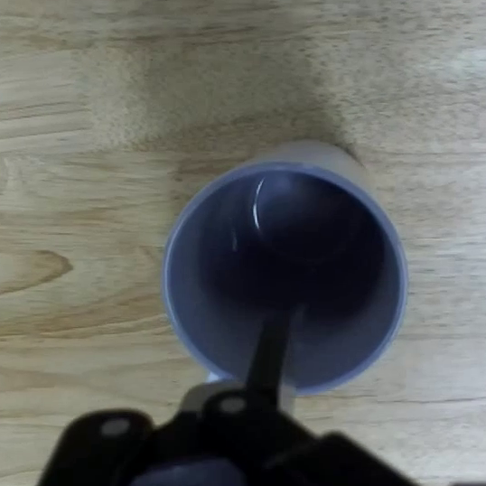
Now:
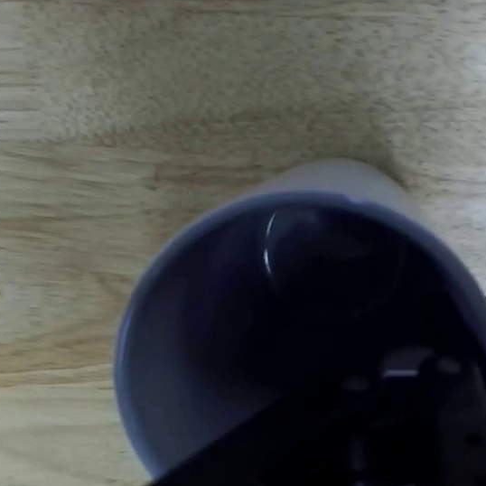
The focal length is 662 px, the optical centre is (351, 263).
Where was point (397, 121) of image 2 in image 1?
[358, 112]
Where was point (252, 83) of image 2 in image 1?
[246, 94]
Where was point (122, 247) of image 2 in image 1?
[160, 225]
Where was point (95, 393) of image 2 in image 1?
[151, 338]
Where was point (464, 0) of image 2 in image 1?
[400, 16]
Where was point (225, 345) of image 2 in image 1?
[240, 288]
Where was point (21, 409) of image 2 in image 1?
[97, 354]
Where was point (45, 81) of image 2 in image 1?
[93, 107]
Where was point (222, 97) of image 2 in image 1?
[224, 106]
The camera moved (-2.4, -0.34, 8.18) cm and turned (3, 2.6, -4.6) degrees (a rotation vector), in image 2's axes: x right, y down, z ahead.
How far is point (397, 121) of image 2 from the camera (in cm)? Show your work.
Match in image 1: (358, 112)
Lens distortion: small
Without the rotation = (358, 112) rotated by (-3, -2.6, 4.6) degrees = (339, 148)
Shift in x = 339 − 397 = -58 px
Pixels from centre = 339 − 351 = -12 px
Depth = (focal length × move right − pixels from centre × move ahead) ÷ shift = (662 × (-2.4) − (-12) × 8.18) ÷ (-58) = (-1588.8 − (-98.16)) ÷ (-58) = -1490.64 ÷ (-58) = 25.7 cm
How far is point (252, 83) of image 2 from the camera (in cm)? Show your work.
Match in image 1: (246, 94)
Lens distortion: small
Without the rotation = (246, 94) rotated by (-3, -2.6, 4.6) degrees = (229, 120)
Shift in y = 120 − 83 = 37 px
Pixels from centre = 120 − 263 = -143 px
Depth = (focal length × move down − pixels from centre × move ahead) ÷ shift = (662 × (-0.34) − (-143) × 8.18) ÷ 37 = (-225.08 − (-1169.74)) ÷ 37 = 944.66 ÷ 37 = 25.5 cm
